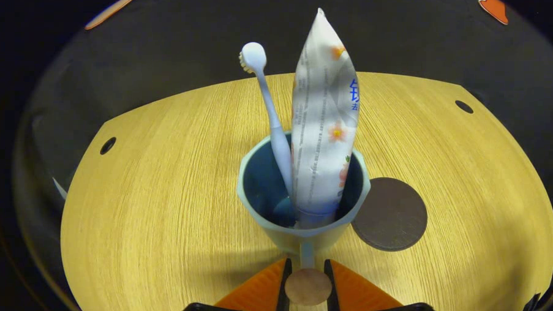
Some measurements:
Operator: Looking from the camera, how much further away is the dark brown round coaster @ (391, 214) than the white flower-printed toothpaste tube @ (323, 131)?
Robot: 3.6 inches
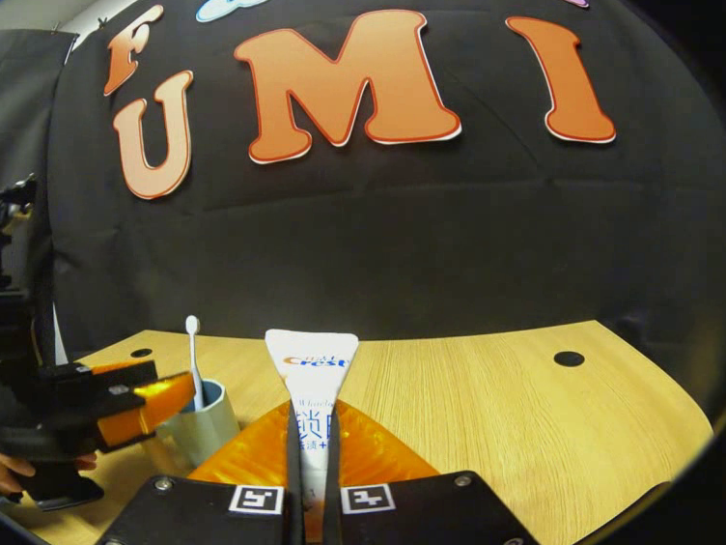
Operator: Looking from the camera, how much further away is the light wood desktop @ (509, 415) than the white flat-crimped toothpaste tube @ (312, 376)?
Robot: 6.1 inches
